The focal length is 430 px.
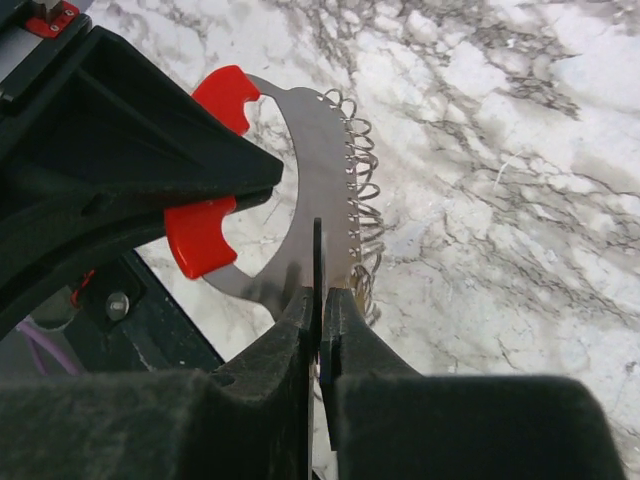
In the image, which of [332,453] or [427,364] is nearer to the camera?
[332,453]

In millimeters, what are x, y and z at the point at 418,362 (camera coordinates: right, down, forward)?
(84, 104, 363)

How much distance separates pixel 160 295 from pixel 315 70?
282mm

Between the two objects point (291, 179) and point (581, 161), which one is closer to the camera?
point (581, 161)

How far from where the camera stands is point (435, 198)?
37.8cm

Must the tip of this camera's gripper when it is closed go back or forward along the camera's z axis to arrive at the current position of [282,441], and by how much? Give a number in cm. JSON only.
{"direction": "back", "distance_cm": 9.4}

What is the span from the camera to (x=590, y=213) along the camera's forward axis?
333mm

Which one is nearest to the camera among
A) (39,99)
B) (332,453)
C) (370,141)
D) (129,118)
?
(332,453)

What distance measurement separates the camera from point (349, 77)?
0.425m

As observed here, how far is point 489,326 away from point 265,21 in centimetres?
38.4

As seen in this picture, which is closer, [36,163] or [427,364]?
[36,163]

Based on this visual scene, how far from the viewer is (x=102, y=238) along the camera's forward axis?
5.56 inches

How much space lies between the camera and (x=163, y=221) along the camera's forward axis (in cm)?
15.5

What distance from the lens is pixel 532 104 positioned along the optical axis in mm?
360

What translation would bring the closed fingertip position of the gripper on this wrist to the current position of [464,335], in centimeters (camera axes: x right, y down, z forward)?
(11.9, 6.0, 20.4)

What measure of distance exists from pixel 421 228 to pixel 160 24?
1.299ft

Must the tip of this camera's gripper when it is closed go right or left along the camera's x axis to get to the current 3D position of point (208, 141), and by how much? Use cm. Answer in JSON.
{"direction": "left", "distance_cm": 4.3}

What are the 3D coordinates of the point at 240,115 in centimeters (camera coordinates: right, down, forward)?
(-3.5, -5.6, 19.6)

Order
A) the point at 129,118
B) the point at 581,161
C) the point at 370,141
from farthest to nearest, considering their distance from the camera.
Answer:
the point at 370,141 → the point at 581,161 → the point at 129,118

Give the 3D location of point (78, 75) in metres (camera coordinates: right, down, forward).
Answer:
(-0.071, -0.049, 0.132)

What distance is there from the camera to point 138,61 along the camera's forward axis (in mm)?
150

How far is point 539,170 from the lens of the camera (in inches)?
13.82

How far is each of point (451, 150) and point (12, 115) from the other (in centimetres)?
33.3

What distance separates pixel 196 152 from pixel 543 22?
1.168 ft

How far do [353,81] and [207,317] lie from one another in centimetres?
27.5

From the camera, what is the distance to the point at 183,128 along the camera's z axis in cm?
16.0

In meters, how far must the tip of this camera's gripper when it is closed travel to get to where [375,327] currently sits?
0.244
